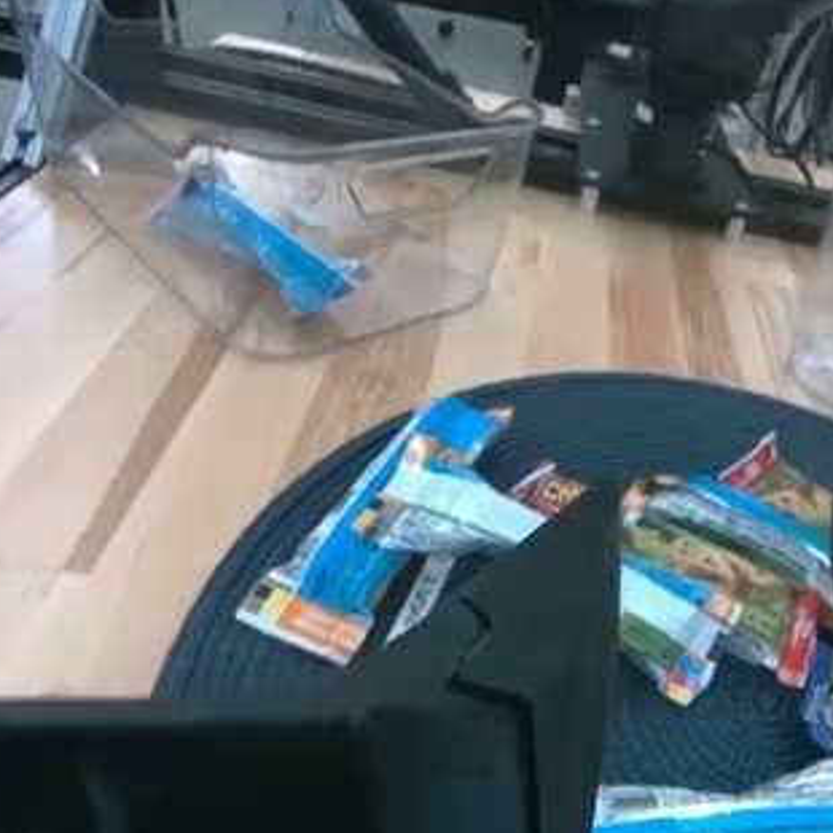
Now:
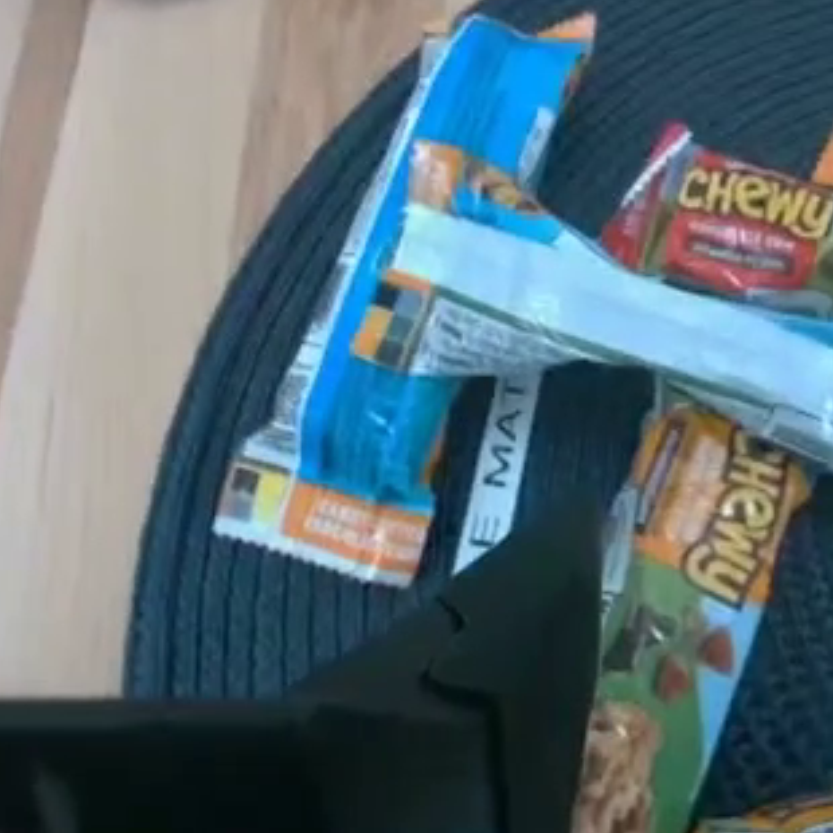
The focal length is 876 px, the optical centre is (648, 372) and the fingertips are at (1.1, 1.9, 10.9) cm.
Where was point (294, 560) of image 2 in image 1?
[279, 640]
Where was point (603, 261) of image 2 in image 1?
[504, 499]
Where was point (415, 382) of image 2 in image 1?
[381, 551]
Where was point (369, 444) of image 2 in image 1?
[346, 578]
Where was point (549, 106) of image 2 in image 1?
[481, 440]
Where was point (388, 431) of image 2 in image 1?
[359, 573]
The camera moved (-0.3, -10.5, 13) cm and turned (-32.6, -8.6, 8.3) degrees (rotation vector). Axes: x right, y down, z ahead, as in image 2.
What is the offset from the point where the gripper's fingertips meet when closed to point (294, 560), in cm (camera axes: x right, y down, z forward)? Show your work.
In image 1: (279, 640)
Lens distortion: small
Corrected for the turn = (279, 640) rotated by (32.6, 8.6, -8.3) degrees = (437, 167)
Parallax in y = 167 − 560 = -393 px
Pixels from centre = 167 − 372 = -205 px
Depth = (focal length × move down − pixels from centre × move ahead) / parallax = (876 × (-10.5) − (-205) × 13) / (-393) = (-9198 − (-2665)) / (-393) = -6533 / (-393) = 16.6 cm
Right of the camera = (x − centre x) × depth / focal length = (294 − 648) × 16.6 / 876 = -6.7 cm
Down from the camera = (y − centre y) × depth / focal length = (560 − 372) × 16.6 / 876 = 3.6 cm
From the fingertips = (right, down, depth) − fingertips = (-6.7, 3.6, 16.6) − (1.1, 1.9, 10.9) = (-7.8, 1.7, 5.7) cm
Between the fingers? no
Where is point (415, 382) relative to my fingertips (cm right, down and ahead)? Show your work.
In image 1: (381, 551)
Lens distortion: small
Corrected for the turn = (381, 551) rotated by (32.6, 8.6, -8.3) degrees = (506, 67)
Parallax in y = 67 − 382 = -315 px
Pixels from centre = 67 − 372 = -305 px
Depth = (focal length × move down − pixels from centre × move ahead) / parallax = (876 × (-10.5) − (-305) × 13) / (-315) = (-9198 − (-3965)) / (-315) = -5233 / (-315) = 16.6 cm
Right of the camera = (x − centre x) × depth / focal length = (415 − 648) × 16.6 / 876 = -4.4 cm
Down from the camera = (y − centre y) × depth / focal length = (382 − 372) × 16.6 / 876 = 0.2 cm
From the fingertips = (right, down, depth) − fingertips = (-4.4, 0.2, 16.6) − (1.1, 1.9, 10.9) = (-5.5, -1.7, 5.7) cm
Between the fingers? no
